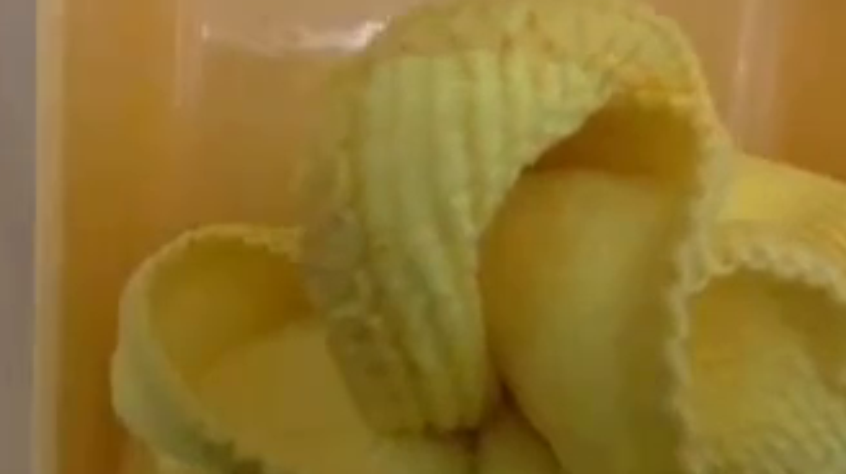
Give me the in-plane correction for aiming the gripper at the yellow towel @ [589, 323]. In cm, please.
Answer: 0.3 cm right, then 2.6 cm up
I want to know how far the yellow towel @ [589, 323] is from the camera. In cm, please.
Answer: 6.5 cm
